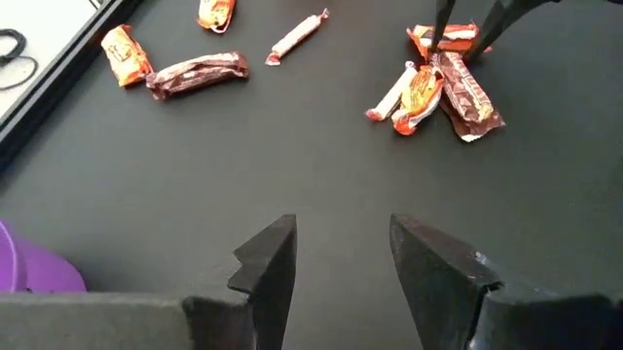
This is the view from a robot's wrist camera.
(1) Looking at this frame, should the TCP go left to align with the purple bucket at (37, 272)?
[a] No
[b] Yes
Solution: b
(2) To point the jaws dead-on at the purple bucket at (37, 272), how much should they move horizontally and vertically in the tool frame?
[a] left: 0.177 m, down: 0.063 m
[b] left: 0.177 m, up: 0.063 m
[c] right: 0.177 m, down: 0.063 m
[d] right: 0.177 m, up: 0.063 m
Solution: a
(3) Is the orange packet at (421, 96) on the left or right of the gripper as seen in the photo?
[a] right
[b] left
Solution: a
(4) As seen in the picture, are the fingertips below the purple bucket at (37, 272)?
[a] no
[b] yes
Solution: a
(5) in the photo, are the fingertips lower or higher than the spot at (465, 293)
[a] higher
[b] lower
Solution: a
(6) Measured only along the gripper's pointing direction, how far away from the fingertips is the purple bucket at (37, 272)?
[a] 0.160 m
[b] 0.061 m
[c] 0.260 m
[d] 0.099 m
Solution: b
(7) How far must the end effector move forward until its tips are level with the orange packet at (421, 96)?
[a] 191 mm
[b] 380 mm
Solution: a
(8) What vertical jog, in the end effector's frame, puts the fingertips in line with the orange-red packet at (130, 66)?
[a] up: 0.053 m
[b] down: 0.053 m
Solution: a
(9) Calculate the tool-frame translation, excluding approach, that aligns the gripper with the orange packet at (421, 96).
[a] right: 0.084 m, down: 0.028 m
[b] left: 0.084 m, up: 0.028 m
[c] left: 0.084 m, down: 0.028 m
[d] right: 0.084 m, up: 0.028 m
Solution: d
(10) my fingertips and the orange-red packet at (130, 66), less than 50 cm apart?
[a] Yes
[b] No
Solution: a
